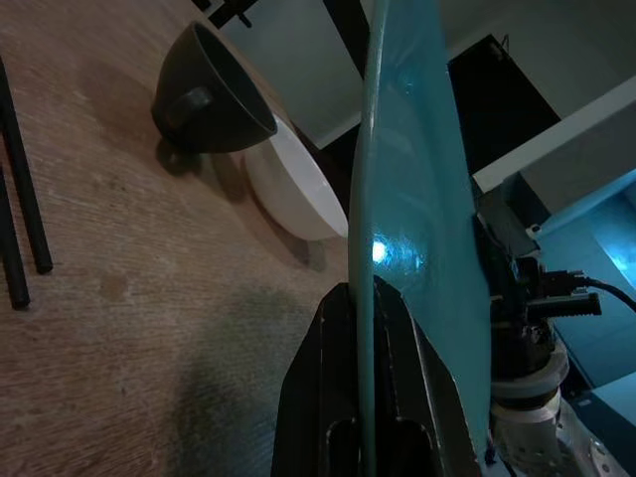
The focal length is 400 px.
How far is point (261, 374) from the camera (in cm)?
23.0
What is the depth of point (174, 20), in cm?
50.5
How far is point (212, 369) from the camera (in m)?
0.194
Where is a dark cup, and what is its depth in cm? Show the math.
Pixel: (209, 106)
Edges: (167, 54), (238, 149)
Size in pixels = √((238 − 167)² + (149 − 54)²) = 119 px
True size ≈ 7.9 cm
Distance = focal length × true size ÷ size in pixels = 400 × 7.9 ÷ 119 = 26.6 cm
